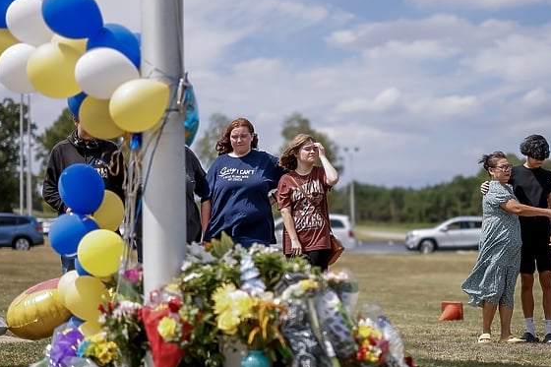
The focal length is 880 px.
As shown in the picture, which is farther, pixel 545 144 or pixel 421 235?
pixel 421 235

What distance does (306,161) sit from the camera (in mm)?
6903

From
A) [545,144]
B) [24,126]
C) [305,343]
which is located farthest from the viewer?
[24,126]

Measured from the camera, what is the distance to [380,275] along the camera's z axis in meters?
24.1

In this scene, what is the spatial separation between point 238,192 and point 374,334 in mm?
1996

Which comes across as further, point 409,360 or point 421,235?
point 421,235

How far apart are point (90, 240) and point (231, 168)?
5.83 feet

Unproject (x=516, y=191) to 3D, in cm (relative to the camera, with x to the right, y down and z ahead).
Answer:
(242, 8, 882)

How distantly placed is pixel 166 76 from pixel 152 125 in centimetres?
35

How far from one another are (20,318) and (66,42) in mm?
2163

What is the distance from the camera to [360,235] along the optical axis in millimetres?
68715

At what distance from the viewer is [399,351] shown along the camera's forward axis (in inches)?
223

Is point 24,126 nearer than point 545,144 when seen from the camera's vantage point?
No

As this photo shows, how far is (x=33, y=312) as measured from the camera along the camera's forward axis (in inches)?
258

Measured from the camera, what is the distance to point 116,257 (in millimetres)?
5755

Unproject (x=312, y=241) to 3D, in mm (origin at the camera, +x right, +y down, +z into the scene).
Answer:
(290, 457, 6922)

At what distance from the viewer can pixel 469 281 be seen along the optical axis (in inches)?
346

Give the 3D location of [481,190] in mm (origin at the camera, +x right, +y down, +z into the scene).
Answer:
(2142, 71, 9128)

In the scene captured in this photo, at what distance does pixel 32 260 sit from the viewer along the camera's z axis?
2766cm

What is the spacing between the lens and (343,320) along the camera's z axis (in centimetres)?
543

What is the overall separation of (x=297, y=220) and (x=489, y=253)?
8.63 ft

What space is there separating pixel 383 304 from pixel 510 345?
685 centimetres

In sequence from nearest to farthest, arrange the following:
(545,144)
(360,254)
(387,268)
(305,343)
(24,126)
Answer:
(305,343), (545,144), (387,268), (360,254), (24,126)
